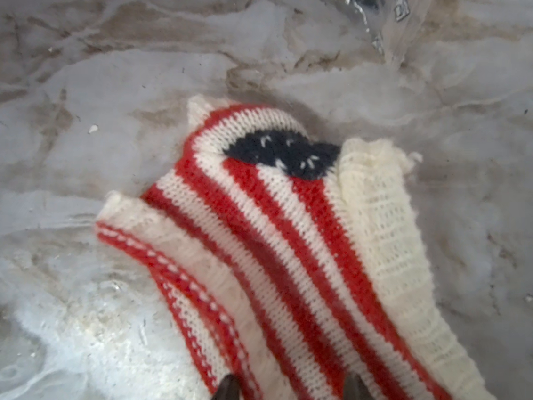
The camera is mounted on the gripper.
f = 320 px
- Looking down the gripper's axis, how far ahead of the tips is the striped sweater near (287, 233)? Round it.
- About 3 centimeters.
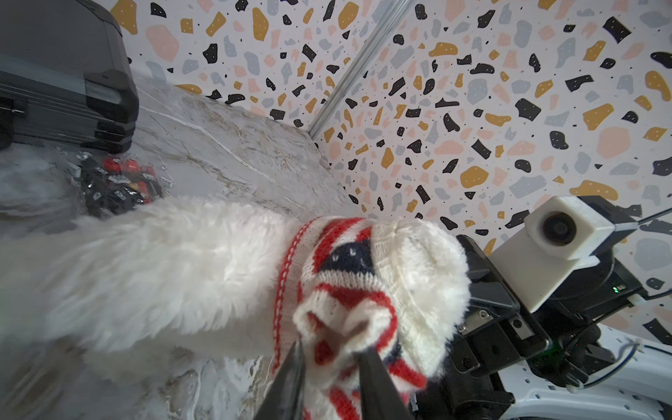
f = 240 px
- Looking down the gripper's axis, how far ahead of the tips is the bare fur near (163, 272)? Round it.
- About 2 centimeters.
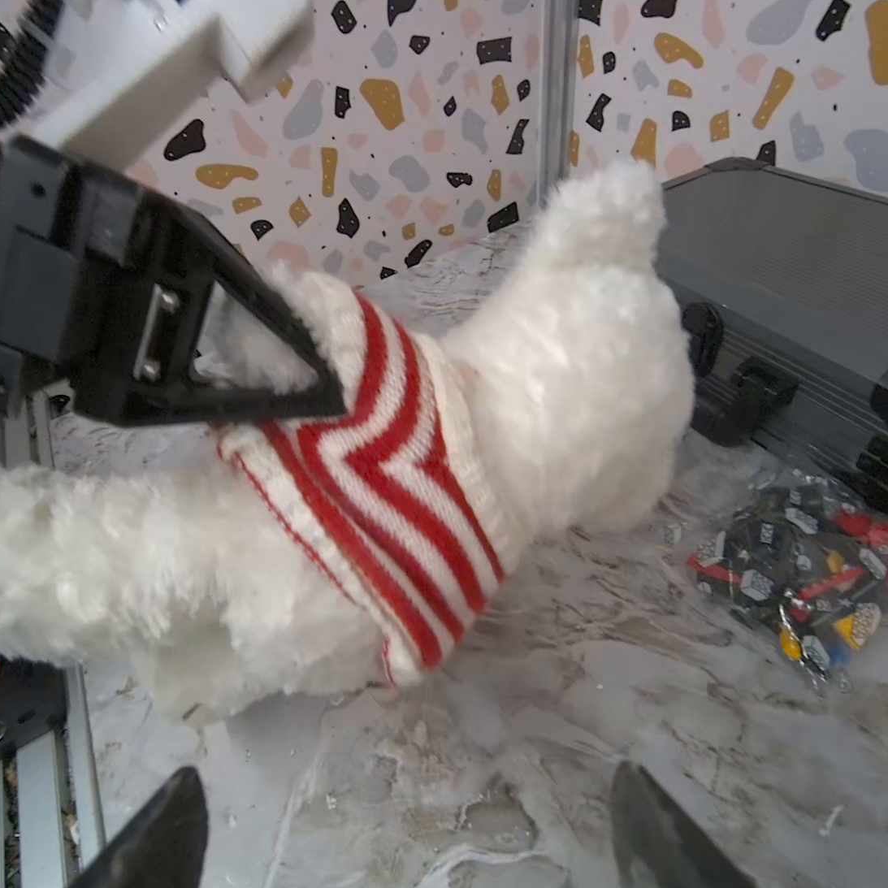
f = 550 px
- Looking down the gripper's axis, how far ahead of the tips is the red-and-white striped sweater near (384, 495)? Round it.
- About 10 centimeters.
